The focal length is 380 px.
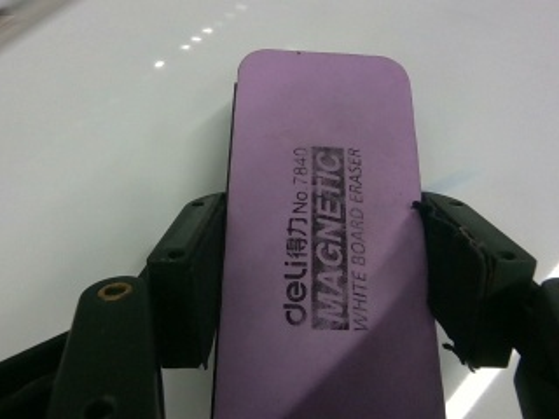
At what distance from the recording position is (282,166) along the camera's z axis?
90 millimetres

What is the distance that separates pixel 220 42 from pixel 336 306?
12.0cm

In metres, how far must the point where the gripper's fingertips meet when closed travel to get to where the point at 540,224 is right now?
0.076

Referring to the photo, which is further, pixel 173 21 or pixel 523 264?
pixel 173 21

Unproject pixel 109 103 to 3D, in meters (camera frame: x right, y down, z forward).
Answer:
(-0.065, -0.040, 0.145)

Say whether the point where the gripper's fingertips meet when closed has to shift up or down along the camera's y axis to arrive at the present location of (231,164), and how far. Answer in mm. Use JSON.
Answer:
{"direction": "up", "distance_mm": 18}

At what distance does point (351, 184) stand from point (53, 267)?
101 mm

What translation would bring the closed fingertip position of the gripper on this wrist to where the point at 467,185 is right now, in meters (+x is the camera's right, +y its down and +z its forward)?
(0.053, -0.016, 0.016)

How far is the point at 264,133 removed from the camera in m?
0.093

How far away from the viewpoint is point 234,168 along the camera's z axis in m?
0.090

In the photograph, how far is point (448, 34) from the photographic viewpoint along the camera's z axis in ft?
0.498

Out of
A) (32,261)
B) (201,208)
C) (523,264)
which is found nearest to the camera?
(523,264)

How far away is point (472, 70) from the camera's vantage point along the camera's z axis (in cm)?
14.5

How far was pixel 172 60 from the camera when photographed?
5.94 inches

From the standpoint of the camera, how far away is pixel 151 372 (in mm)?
49

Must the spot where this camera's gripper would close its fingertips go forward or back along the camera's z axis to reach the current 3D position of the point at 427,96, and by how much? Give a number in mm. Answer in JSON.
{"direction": "forward", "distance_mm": 29}

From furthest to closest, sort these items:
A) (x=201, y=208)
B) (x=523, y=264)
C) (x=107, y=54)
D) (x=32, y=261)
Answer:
(x=107, y=54)
(x=32, y=261)
(x=201, y=208)
(x=523, y=264)

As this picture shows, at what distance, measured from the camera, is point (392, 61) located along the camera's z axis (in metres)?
0.102

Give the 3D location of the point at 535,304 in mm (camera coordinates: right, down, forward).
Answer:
(43, 16, 62)

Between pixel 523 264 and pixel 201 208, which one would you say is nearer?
pixel 523 264

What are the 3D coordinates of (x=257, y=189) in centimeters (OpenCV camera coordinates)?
(-0.5, -0.5, 8.8)

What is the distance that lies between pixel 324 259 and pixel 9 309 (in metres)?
0.104

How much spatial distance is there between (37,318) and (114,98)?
0.082 metres

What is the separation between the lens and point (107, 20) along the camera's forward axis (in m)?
0.159

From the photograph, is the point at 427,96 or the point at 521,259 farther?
the point at 427,96

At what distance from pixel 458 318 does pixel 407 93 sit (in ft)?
0.191

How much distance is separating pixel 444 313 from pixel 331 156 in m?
0.043
